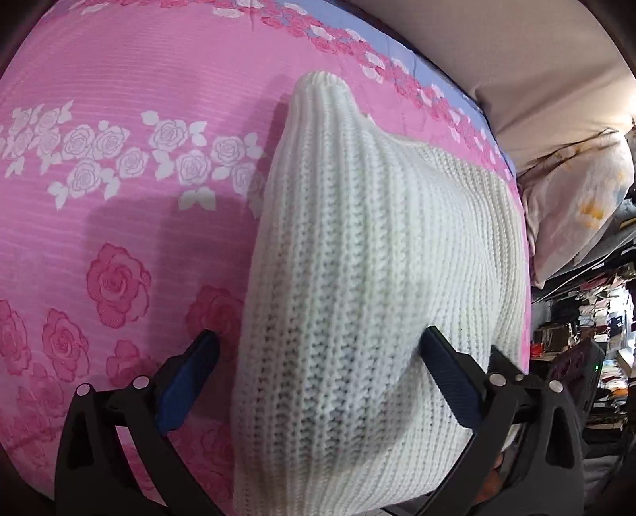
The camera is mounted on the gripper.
Estimate the real-world distance between the spot at pixel <416, 258> and the pink rose-print bedspread @ <119, 159>. Tell me briefly.
6.2 in or so.

Determine whether the spot at pixel <245, 120> or the spot at pixel <253, 372> is closer to the camera. Answer in a sentence.
The spot at pixel <253, 372> sits closer.

What is the direct line distance between the folded white knit sweater @ <370, 270> and the spot at pixel <253, 372>? Answer in a sentence.
My estimate is 2.3 in.

What's the depth of the folded white knit sweater @ <370, 270> in this frame? Answer in a sentence.
I'd estimate 3.5 in.

For this image, determine the depth of the pink rose-print bedspread @ <119, 159>. Answer in a sentence.
It's about 3.6 in away.

What is the depth value of the spot at pixel <369, 431>? Tell me briefly.
Close to 3.1 in.

At what distance from the camera does the spot at pixel <390, 449> appear? Answer in a sentence.
It's roughly 3.2 in from the lens.

What distance separates the spot at pixel <319, 149> from the camera? Tell me briefly.
Looks like 4.0 in.

